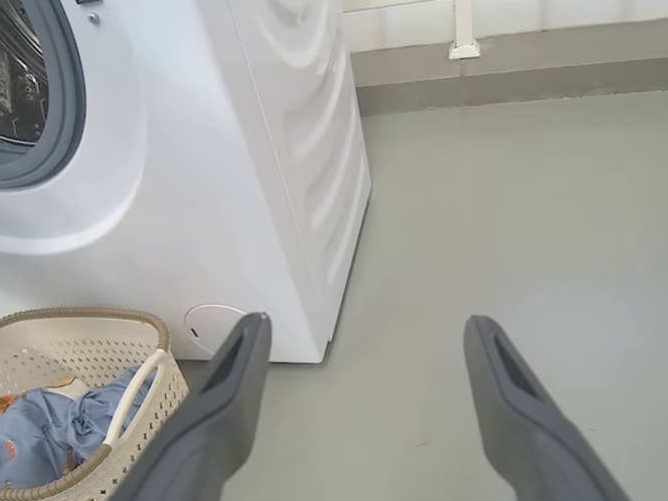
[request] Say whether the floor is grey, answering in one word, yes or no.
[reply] Yes
[request] Tell me the distance from the viewpoint to pixel x=547, y=6. Report lengths in m. Round it.
[reply] 1.15 m.
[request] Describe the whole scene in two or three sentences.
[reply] A white front-loading washing machine stands on a smooth grey floor near a wall. At the lower left, a beige perforated basket holds some blue clothes. Two grey gripper fingers reach in from the bottom of the view.
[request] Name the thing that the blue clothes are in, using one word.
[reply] Basket
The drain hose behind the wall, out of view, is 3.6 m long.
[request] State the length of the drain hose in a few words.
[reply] 3.6 m
